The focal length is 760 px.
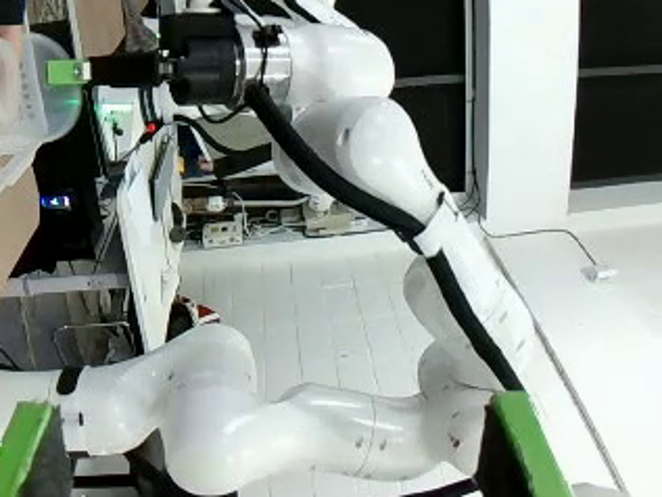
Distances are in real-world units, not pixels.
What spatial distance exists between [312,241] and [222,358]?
422.4 cm

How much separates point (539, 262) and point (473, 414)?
4.212m

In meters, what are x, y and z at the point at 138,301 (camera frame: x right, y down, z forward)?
(-0.520, 0.148, 2.006)

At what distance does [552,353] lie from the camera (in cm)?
406.8

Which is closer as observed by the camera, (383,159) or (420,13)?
(383,159)

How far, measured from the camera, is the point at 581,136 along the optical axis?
512.2 centimetres

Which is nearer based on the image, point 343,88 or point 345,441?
point 343,88

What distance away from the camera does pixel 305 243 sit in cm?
512.3

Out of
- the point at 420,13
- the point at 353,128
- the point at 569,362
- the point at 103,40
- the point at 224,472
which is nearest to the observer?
the point at 353,128

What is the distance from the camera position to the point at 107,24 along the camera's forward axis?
1941 millimetres

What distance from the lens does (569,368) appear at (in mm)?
3943

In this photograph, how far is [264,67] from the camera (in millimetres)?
702

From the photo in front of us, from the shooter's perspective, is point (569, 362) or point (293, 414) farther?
point (569, 362)

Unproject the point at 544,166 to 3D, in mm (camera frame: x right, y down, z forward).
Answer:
(1492, -561, 5120)

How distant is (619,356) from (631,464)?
0.814 meters

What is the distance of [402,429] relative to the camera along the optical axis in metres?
0.864

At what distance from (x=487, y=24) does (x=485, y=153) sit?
0.906 m

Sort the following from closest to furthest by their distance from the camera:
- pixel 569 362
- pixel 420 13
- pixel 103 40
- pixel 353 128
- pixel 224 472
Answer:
pixel 353 128
pixel 224 472
pixel 103 40
pixel 569 362
pixel 420 13

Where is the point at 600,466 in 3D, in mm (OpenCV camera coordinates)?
(1275, 1032, 3320)

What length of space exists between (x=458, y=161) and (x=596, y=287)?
1.384 meters

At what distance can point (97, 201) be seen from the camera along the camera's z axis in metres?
2.777

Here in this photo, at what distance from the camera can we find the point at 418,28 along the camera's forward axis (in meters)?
4.846

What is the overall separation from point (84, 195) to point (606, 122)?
3.788 meters
